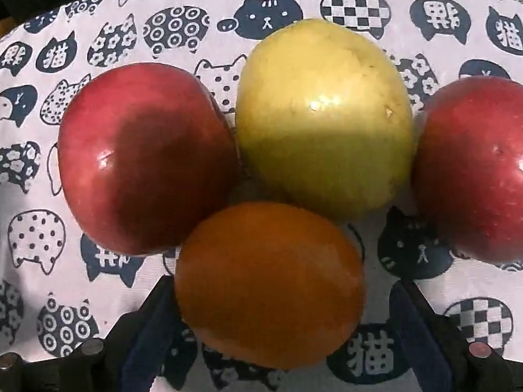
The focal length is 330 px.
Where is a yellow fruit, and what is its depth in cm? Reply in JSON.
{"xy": [324, 123], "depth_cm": 9.6}
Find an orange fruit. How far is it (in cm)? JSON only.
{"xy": [268, 277], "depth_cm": 8.3}
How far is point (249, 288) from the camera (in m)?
0.083
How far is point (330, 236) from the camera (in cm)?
9.2
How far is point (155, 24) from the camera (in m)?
0.168
